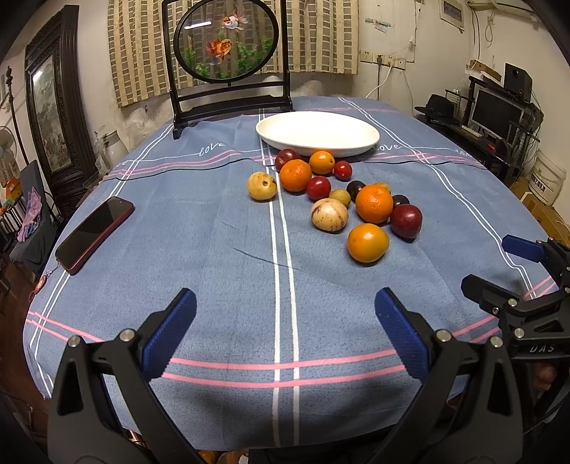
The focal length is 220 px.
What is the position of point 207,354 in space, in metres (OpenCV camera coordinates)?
(-0.059, 0.097, 0.138)

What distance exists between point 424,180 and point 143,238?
44.1 cm

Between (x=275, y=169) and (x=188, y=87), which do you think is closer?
(x=275, y=169)

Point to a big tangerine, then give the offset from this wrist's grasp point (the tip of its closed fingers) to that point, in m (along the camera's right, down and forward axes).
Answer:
[374, 202], offset (0.100, -0.061, 0.098)

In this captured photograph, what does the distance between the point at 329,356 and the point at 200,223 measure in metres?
0.208

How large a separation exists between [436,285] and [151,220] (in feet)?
1.178

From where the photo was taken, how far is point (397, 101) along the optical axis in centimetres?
115.7

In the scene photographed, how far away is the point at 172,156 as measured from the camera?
16.31 inches

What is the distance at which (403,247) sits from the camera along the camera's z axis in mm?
216

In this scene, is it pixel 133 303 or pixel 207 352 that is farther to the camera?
pixel 133 303

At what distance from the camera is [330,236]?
0.233 m

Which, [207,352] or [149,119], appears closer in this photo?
[207,352]

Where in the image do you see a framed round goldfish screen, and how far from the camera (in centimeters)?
(228,60), 48.1 centimeters

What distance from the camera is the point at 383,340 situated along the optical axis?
0.449 ft

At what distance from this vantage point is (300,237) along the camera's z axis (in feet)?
0.765

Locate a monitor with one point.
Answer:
(495, 114)

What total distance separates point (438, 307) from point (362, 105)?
2.295 ft

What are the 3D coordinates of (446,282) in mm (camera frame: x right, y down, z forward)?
(165, 57, 174)

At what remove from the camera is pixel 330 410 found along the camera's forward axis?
0.331ft

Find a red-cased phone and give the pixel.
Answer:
(94,232)

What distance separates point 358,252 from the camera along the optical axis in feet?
0.640

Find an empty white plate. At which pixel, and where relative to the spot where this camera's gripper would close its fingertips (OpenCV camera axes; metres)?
(316, 133), offset (0.072, -0.242, 0.325)
